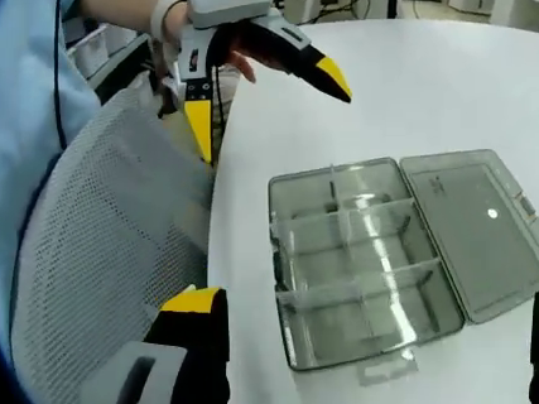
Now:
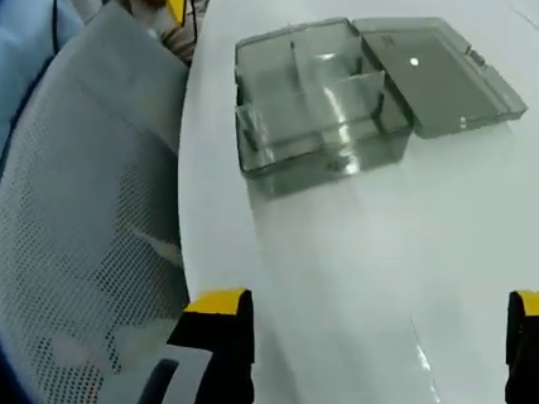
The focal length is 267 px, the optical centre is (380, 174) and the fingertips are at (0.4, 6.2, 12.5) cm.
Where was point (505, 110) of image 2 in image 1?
out of view
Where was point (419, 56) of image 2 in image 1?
[469, 206]
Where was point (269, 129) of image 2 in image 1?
[312, 302]
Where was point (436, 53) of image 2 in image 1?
[485, 198]
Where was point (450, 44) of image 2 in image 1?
[499, 185]
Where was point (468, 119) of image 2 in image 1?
[517, 299]
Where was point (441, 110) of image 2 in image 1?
[491, 280]
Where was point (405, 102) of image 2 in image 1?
[457, 293]
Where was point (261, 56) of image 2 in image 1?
[299, 196]
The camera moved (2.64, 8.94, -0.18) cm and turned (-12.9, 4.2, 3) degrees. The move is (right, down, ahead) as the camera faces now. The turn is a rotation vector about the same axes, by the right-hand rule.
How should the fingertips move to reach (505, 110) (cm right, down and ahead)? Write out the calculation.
Match in image 1: out of view, so can't triangulate
Estimated depth ≈ 21.6 cm
Right of the camera ≈ 11.2 cm
Down from the camera ≈ -5.8 cm
From the fingertips = (right, down, depth) − fingertips = (11.2, -5.8, 21.6) − (0.4, 6.2, 12.5) = (10.8, -12.0, 9.1) cm
Would closing now pinch that exact spot? no
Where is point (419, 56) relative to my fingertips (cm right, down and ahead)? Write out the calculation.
Match in image 1: (469, 206)
Lens distortion: too large to triangulate
Estimated depth ≈ 24.3 cm
Right of the camera ≈ 3.8 cm
Down from the camera ≈ -11.7 cm
From the fingertips = (right, down, depth) − fingertips = (3.8, -11.7, 24.3) − (0.4, 6.2, 12.5) = (3.4, -17.9, 11.8) cm
Would closing now pinch that exact spot? no
